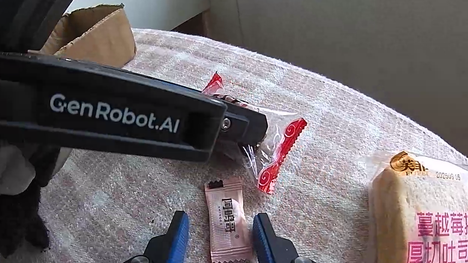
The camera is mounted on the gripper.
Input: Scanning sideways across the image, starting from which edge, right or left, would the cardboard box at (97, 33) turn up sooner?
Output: left
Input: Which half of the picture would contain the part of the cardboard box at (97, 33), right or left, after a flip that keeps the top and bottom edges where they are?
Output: right
